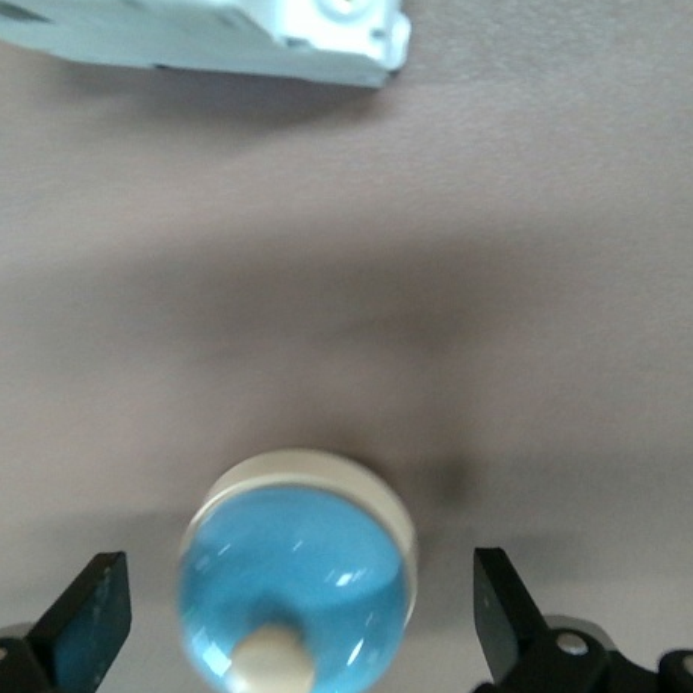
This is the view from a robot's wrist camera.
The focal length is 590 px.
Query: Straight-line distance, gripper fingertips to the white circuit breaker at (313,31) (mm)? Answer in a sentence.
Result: The white circuit breaker at (313,31) sits 132 millimeters from the gripper's fingertips.
